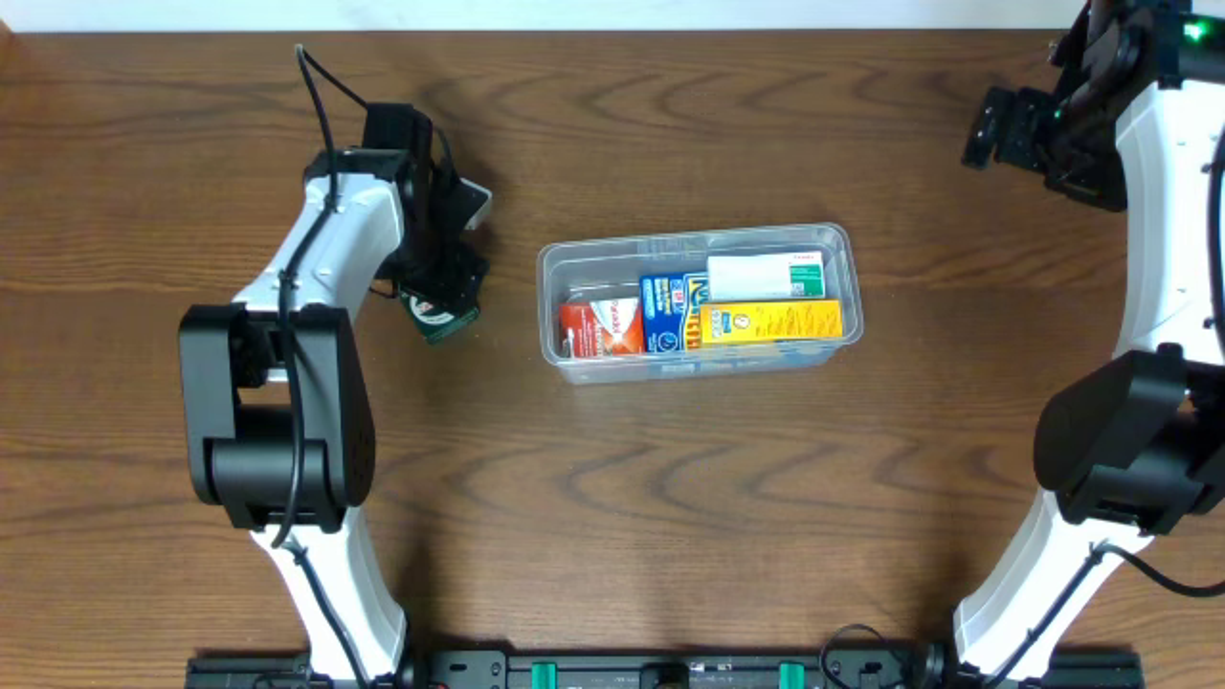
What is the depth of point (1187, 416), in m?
0.525
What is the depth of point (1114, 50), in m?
0.545
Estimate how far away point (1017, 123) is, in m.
0.714
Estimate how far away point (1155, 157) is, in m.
0.519
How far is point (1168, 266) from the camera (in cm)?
48.9
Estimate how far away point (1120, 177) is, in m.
0.704
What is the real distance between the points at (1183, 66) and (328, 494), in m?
0.572
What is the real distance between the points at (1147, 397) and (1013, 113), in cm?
33.5
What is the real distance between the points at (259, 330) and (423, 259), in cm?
29.3
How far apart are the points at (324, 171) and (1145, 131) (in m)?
0.559
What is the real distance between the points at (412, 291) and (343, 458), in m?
0.364
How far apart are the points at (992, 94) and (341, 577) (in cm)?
64.0
